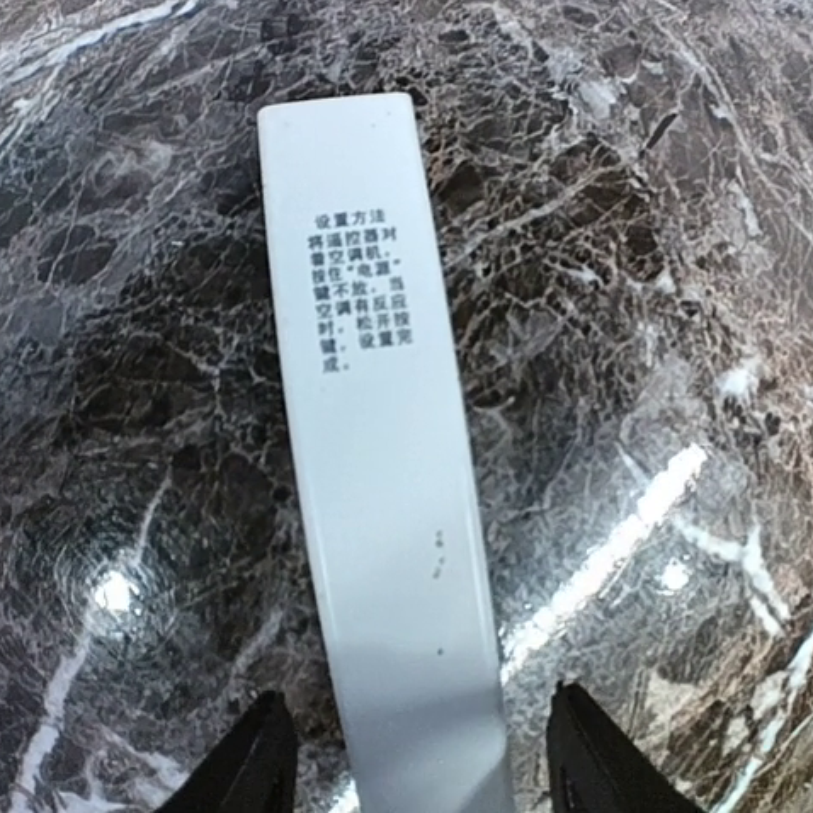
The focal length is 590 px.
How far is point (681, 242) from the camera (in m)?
0.13
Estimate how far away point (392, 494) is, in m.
0.09
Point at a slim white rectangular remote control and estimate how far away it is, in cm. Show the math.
Pixel: (373, 388)
Endpoints: (297, 472), (469, 448)
Size in pixels = sqrt((469 - 297)^2 + (472 - 448)^2) = 174 px
True size ≈ 2.8 cm
Distance = focal length * true size / size in pixels = 590 * 2.8 / 174 = 9.5 cm
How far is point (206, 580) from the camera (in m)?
0.11
